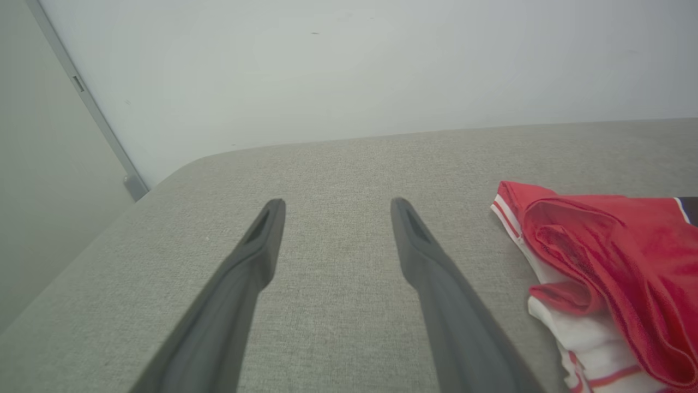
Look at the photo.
Question: What depth would a depth sensor at the camera report for the point at (170, 166)? Tell me briefly.
Answer: 30.8 inches or so.

Question: Are the camera and the point at (505, 139) separated by more than 10 inches?
Answer: Yes

Question: what is distance of the point at (137, 209) to the camera
Tell me briefly.
Answer: The depth is 15.0 inches.

